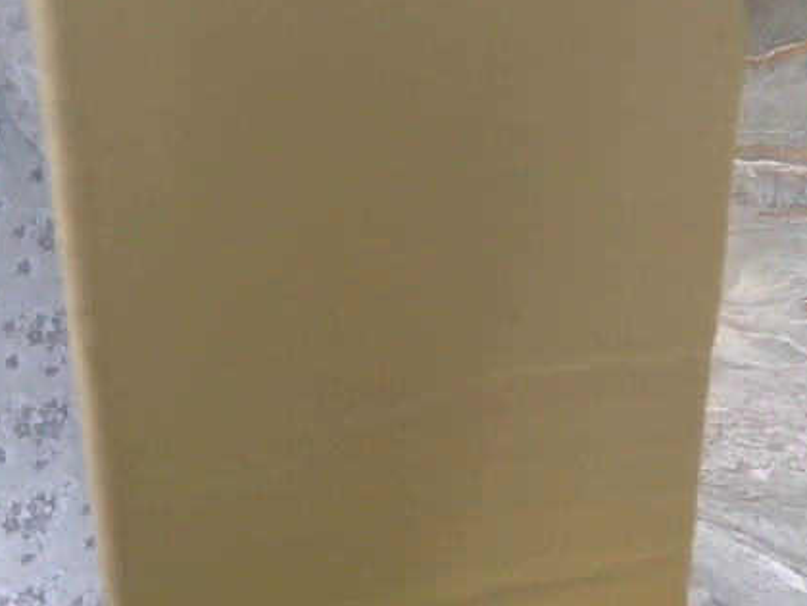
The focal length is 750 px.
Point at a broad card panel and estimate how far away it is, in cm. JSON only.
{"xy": [402, 328], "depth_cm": 5.3}
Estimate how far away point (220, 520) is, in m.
0.052
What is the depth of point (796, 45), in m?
0.107
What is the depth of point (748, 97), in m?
0.119
